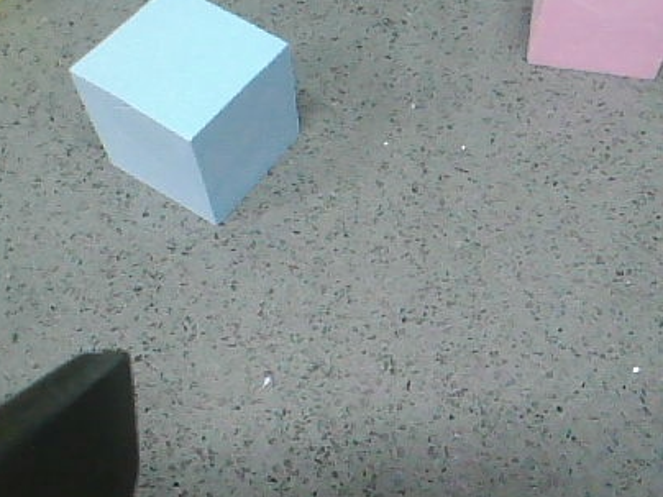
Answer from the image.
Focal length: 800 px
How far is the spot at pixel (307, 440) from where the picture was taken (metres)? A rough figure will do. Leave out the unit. 0.30
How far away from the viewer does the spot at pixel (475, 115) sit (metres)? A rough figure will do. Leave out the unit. 0.37
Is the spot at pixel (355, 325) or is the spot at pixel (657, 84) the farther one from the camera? spot at pixel (657, 84)
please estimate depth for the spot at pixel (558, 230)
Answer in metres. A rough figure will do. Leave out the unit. 0.34
